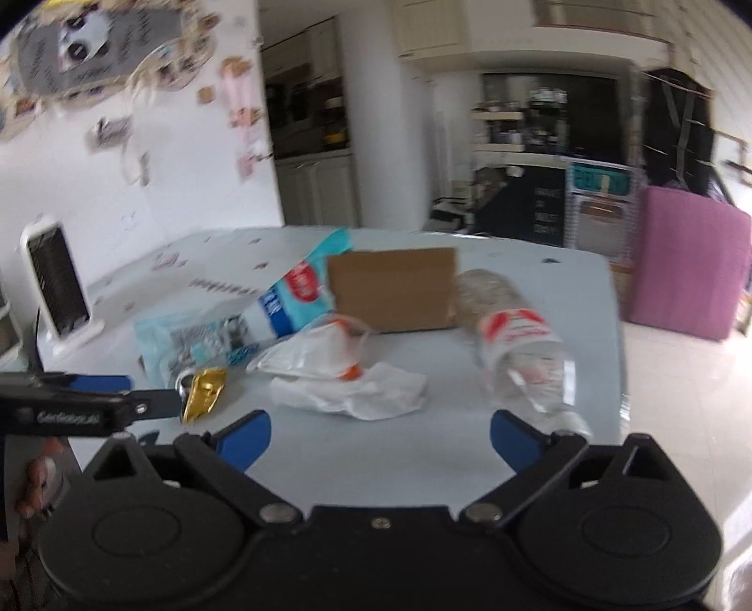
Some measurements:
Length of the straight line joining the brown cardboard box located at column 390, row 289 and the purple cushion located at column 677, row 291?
189.3 cm
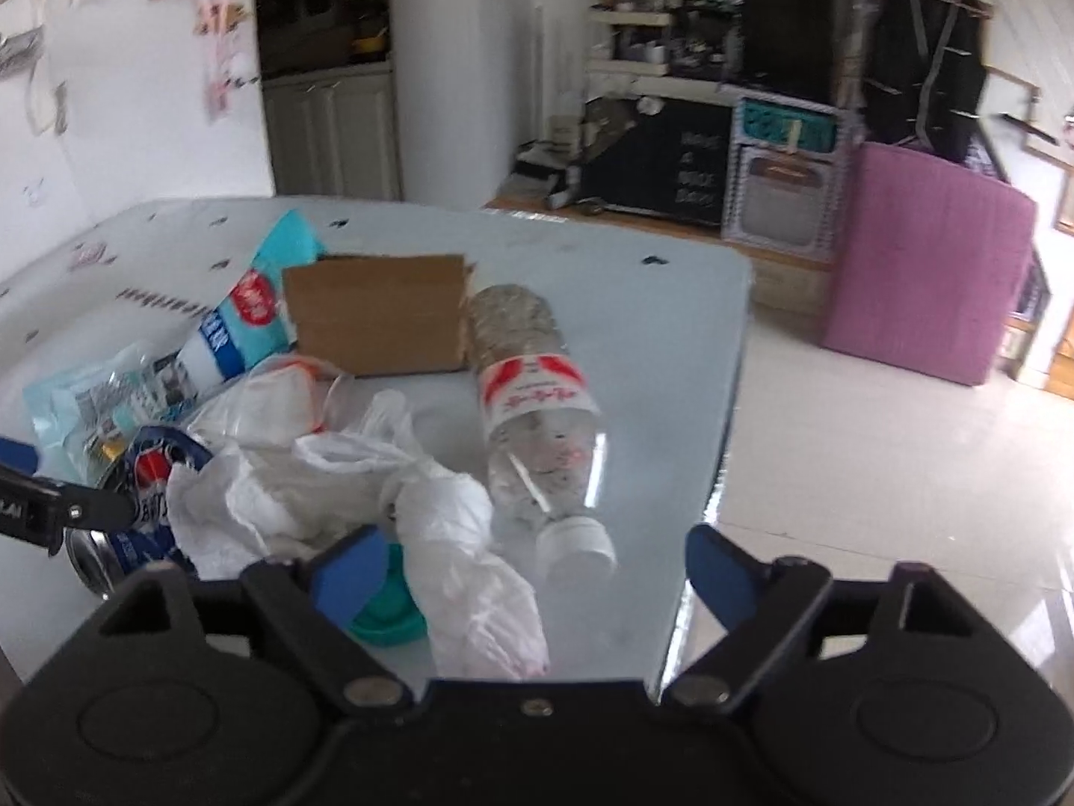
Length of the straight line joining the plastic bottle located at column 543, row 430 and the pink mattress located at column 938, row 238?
187.8 cm
